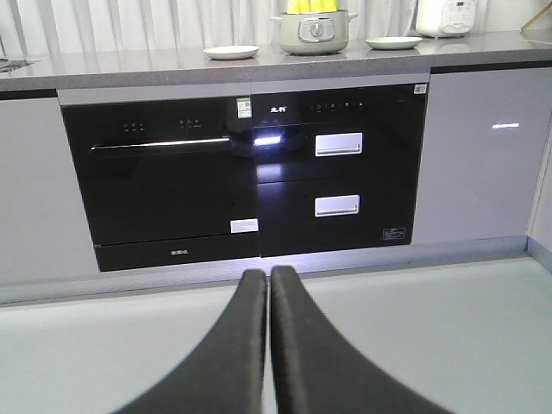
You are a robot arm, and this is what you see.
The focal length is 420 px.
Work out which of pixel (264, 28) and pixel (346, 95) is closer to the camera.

Pixel (346, 95)

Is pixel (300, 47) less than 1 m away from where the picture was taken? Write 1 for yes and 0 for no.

0

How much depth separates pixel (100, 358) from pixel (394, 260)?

0.3 m

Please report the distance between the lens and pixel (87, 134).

1.4 m

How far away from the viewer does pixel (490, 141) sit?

1.5 m

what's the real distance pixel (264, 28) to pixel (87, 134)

0.9 m

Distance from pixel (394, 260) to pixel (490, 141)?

0.6 m

